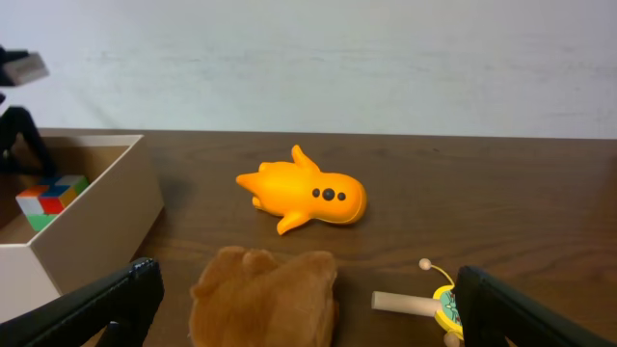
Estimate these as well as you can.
Question: Which piece, right or left, would the coloured cube located at (29, 201) land in if the picture were sliced top to bottom at a point between the coloured cube located at (29, 201) and the brown plush toy located at (264, 305)?
Answer: left

Question: When the gripper slides sideways to push the coloured cube located at (29, 201), which side of the gripper trails, left or right, from the camera's view?
Answer: right

